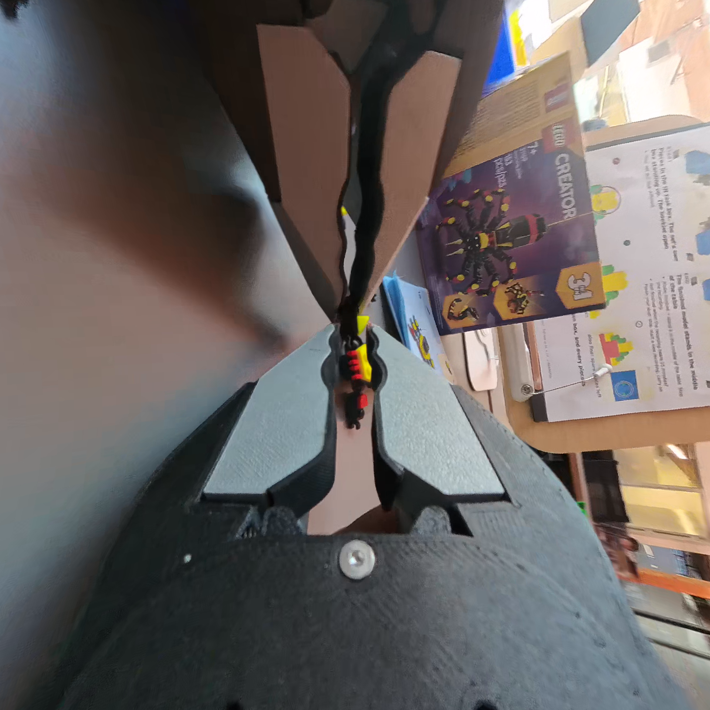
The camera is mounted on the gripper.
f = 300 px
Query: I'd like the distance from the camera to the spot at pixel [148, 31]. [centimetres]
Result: 11.2 cm
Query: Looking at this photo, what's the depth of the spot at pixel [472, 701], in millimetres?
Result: 37 mm
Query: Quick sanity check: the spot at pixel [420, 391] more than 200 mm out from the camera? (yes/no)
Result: no
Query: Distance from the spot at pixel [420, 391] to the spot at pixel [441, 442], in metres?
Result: 0.020 m
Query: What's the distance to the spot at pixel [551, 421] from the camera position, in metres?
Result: 0.325 m
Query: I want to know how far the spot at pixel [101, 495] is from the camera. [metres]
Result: 0.086 m
